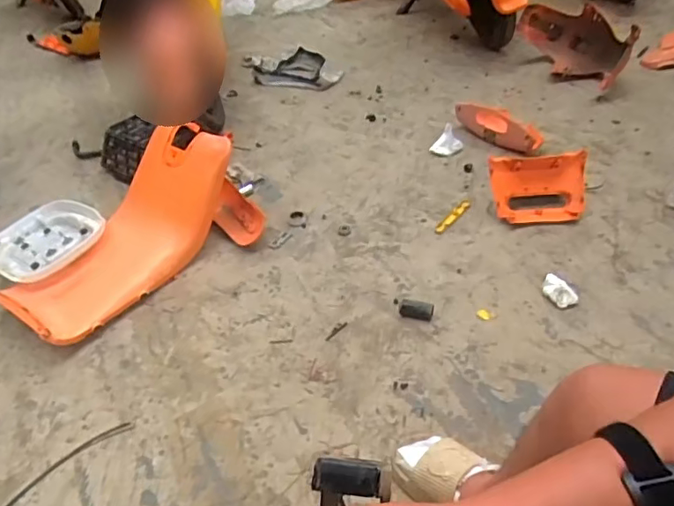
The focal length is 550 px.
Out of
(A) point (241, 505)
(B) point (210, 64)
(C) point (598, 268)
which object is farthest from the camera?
(B) point (210, 64)

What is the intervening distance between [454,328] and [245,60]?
154.1cm

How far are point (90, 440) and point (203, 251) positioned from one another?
54.0 cm

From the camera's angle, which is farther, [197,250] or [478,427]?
[197,250]

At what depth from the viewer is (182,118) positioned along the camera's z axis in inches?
70.53

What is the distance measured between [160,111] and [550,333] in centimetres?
135.6

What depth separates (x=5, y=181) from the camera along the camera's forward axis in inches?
72.81

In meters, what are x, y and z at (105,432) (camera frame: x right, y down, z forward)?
(-0.447, 0.346, 1.075)

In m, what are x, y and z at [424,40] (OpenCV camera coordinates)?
(0.369, -0.898, 2.309)

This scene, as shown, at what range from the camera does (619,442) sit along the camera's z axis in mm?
354

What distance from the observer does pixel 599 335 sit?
109.6 centimetres

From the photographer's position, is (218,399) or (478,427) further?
(218,399)

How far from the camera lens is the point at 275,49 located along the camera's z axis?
2.27m

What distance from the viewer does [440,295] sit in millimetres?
1239

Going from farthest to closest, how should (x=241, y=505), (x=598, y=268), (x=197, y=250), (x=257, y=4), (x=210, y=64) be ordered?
(x=257, y=4)
(x=210, y=64)
(x=197, y=250)
(x=598, y=268)
(x=241, y=505)

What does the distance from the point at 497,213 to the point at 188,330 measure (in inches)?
32.00

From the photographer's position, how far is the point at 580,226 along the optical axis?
135.7 cm

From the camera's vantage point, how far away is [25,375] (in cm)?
120.2

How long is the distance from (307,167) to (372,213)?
31.9cm

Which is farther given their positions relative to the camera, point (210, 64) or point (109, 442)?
point (210, 64)

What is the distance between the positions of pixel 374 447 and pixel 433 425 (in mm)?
115

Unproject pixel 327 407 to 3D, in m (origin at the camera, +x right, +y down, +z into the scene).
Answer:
(-0.018, 0.299, 1.065)

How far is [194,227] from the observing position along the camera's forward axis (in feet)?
4.69
